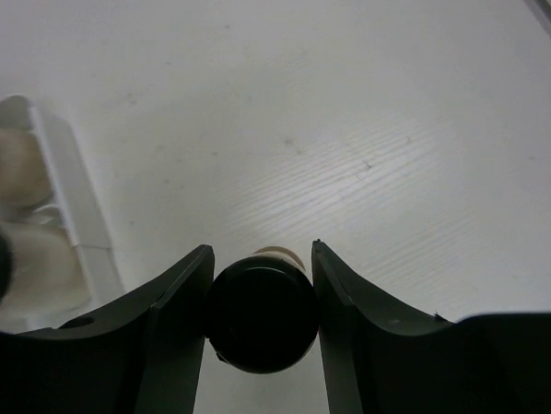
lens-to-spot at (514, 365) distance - 31mm.
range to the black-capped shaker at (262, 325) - 119mm.
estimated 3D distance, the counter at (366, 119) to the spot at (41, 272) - 254mm.
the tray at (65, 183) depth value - 269mm.
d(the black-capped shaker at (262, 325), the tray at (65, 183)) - 221mm.
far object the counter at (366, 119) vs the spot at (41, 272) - The counter at (366, 119).
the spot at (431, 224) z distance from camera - 272mm.
